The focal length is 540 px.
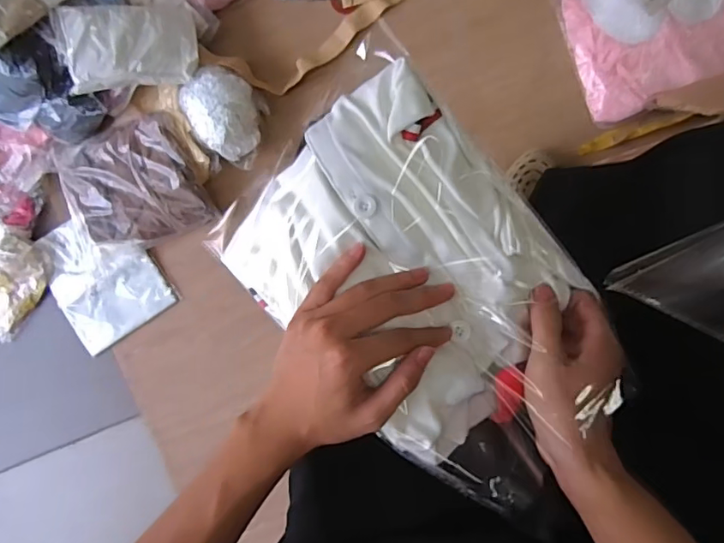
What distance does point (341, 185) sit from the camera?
395 mm

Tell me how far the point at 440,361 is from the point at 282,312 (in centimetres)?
13.0

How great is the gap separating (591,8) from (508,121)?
8.68 inches

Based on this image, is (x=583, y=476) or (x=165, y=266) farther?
(x=165, y=266)

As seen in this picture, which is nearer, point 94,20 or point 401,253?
point 401,253

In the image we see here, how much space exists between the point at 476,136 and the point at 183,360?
71.5 cm

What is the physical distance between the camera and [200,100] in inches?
37.48

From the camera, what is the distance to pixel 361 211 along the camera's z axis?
39.4cm

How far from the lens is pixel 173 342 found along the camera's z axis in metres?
1.065

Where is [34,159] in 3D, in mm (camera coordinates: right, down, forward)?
(-637, -218, 1043)

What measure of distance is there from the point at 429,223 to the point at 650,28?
0.740 m

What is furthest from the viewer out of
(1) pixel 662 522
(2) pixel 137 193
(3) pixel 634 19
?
(2) pixel 137 193

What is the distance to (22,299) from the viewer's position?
109.5 centimetres

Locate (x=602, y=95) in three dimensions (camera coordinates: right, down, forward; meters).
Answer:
(0.415, -0.304, 0.925)

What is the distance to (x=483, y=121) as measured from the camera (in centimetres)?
100.8

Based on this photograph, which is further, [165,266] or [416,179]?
[165,266]

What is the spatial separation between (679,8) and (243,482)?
0.977 m

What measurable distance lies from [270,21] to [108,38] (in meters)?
0.289

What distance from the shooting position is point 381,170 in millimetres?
394

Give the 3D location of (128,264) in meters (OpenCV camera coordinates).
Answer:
(-0.470, -0.015, 1.076)

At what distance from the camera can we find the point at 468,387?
0.381 meters

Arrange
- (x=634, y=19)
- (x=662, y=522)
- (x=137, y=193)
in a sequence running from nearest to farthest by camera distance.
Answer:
1. (x=662, y=522)
2. (x=634, y=19)
3. (x=137, y=193)

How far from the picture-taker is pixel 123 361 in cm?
109.8
